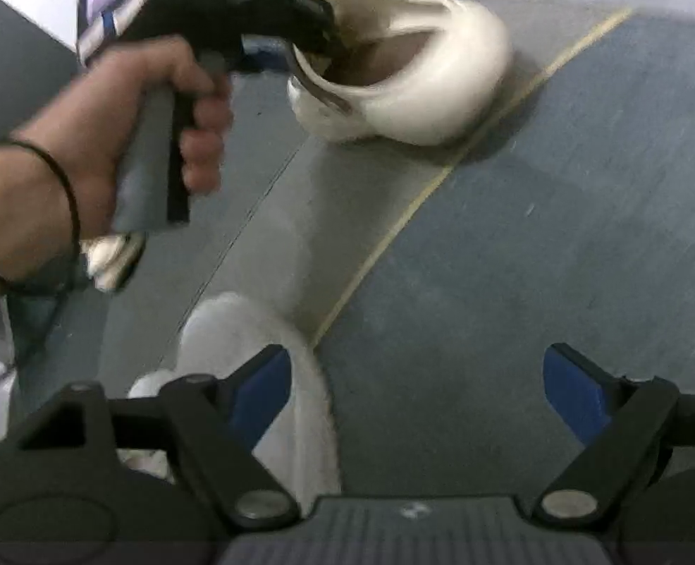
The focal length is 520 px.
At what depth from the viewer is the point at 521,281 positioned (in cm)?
26.7

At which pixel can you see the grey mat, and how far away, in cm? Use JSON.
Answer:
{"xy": [656, 187], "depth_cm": 22.4}

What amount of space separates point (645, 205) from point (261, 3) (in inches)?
8.95

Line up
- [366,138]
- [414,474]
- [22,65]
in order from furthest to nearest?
[22,65]
[366,138]
[414,474]

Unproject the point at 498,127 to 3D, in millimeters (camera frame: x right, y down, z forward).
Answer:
(97, -101, 322)

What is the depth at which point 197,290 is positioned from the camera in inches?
22.51

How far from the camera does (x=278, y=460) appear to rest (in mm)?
276

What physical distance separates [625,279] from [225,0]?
24.7cm

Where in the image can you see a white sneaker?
(227,334)

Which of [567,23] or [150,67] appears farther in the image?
[567,23]

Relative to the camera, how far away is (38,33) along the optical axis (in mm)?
881

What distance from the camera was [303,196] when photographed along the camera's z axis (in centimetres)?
47.1

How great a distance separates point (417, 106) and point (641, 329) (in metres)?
0.179

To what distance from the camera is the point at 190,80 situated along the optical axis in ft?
0.774

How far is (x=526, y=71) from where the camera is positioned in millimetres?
322

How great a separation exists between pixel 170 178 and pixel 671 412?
0.229 m

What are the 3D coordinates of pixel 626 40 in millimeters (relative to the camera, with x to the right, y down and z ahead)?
(169, -147, 264)

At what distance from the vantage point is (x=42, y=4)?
732 millimetres

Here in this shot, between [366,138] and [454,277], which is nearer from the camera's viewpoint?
[454,277]
